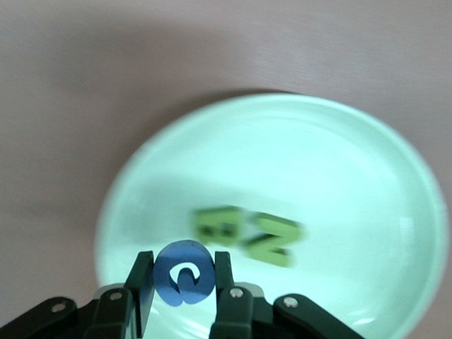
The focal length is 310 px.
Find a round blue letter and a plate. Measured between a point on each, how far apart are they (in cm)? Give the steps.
Round blue letter: at (183, 272), depth ≈ 15.0 cm
Plate: at (348, 161), depth ≈ 18.2 cm
Gap across the image ≈ 10.8 cm
Depth gap = 18.2 - 15.0 = 3.2 cm
Distance = √(gap across the image² + depth gap²) = √(10.8² + 3.2²) = 11.3 cm
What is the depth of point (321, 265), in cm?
20.3
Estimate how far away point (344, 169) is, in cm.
18.4
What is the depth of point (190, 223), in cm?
19.4
